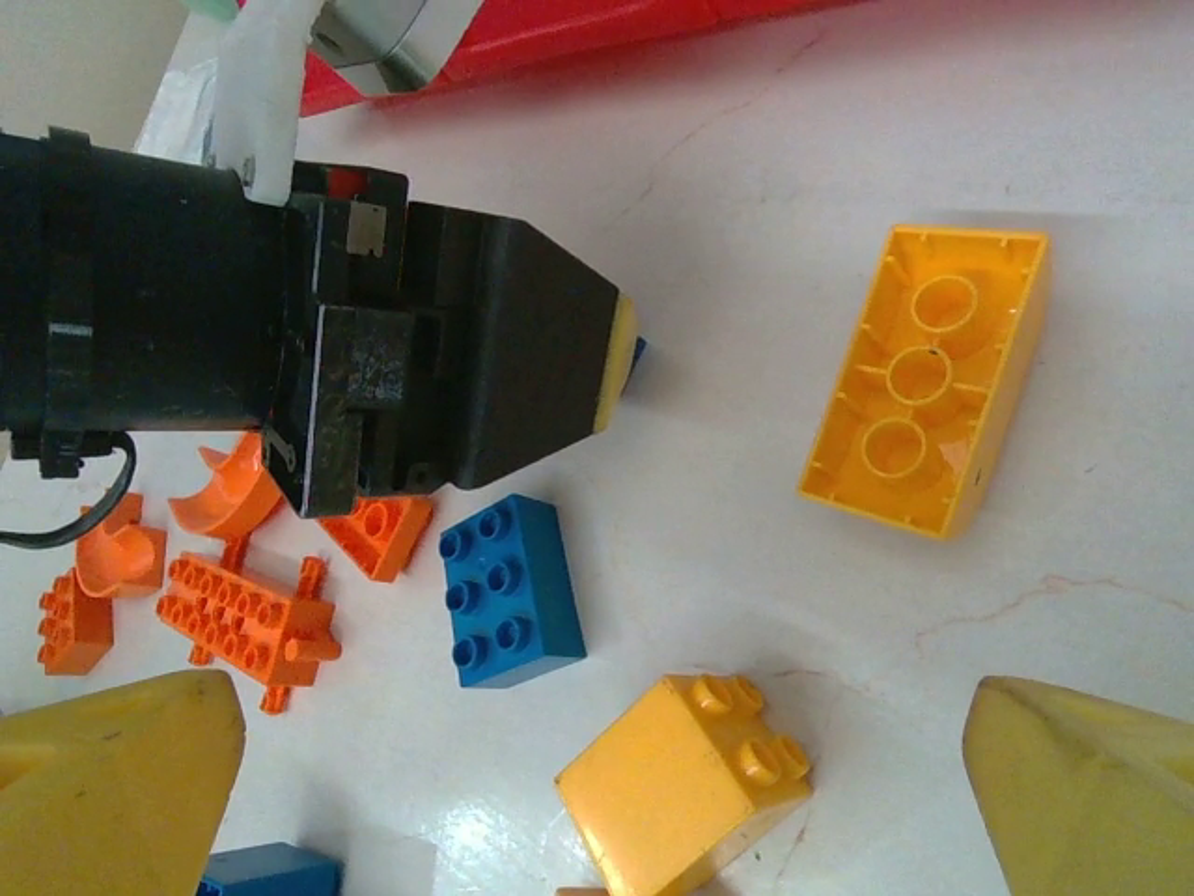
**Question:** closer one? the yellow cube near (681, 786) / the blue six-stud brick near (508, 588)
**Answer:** The yellow cube.

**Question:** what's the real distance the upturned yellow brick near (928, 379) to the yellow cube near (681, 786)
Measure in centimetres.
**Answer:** 9.8 centimetres.

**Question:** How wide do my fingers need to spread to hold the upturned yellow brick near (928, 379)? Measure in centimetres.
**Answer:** 3.6 centimetres.

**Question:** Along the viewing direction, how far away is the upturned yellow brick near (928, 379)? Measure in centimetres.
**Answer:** 15.3 centimetres.

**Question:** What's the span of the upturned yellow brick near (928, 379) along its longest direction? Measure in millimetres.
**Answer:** 63 millimetres.

